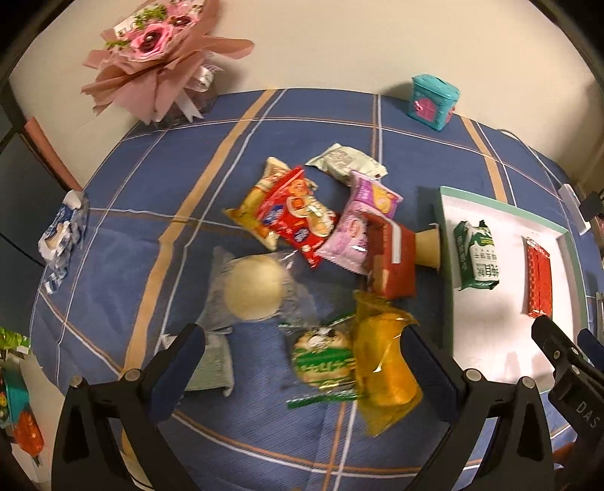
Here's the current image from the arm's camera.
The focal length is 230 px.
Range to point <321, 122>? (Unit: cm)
33.0 centimetres
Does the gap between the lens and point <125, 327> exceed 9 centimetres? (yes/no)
yes
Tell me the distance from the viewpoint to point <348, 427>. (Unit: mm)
156 millimetres
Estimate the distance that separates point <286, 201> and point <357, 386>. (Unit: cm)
16.6 centimetres
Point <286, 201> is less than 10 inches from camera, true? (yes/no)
yes
